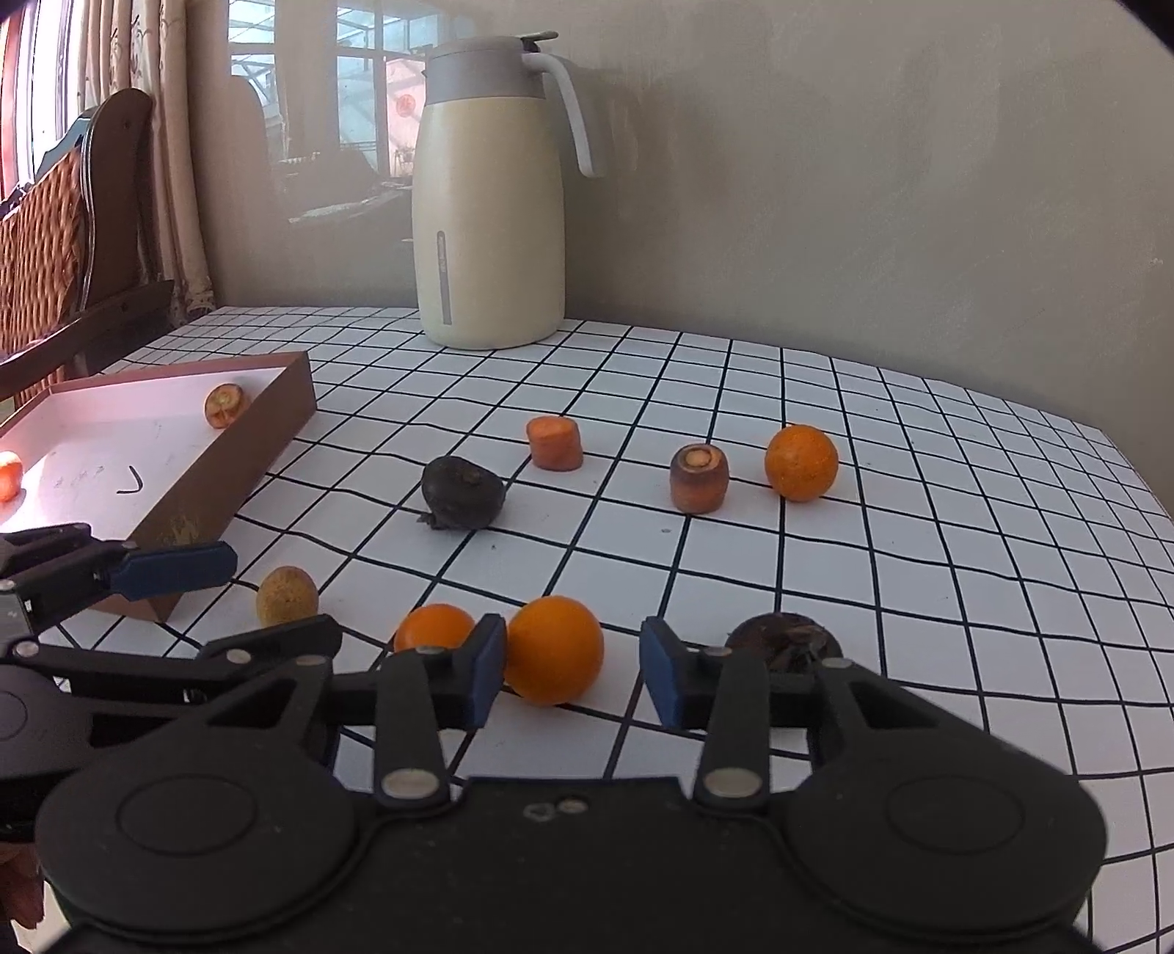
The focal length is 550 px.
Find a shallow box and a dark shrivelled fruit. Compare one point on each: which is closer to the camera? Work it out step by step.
Shallow box: at (124, 455), depth ≈ 31.2 cm
Dark shrivelled fruit: at (462, 494), depth ≈ 24.5 cm
Compare the depths: 24.5 < 31.2
Closer: dark shrivelled fruit
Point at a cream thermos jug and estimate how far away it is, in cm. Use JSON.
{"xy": [486, 180], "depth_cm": 36.8}
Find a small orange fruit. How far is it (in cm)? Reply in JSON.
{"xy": [552, 637], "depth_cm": 15.2}
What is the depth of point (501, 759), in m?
0.16
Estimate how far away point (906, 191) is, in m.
0.36
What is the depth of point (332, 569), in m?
0.23
